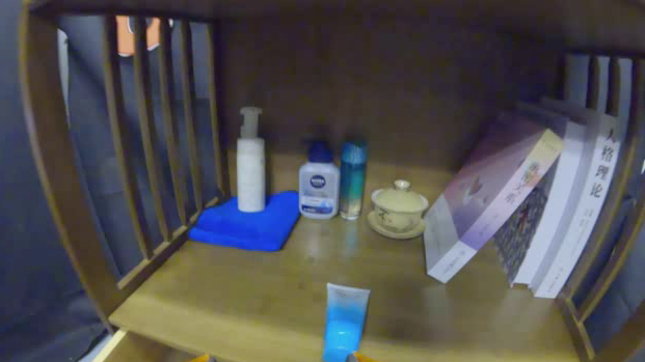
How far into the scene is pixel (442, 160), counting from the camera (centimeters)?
49.0 centimeters
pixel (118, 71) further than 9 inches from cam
yes
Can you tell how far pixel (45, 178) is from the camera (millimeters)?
217 millimeters
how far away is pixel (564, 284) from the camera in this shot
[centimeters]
32.1 centimeters
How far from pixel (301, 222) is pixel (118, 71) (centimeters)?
35.9 centimeters
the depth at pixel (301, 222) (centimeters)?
51.2 centimeters
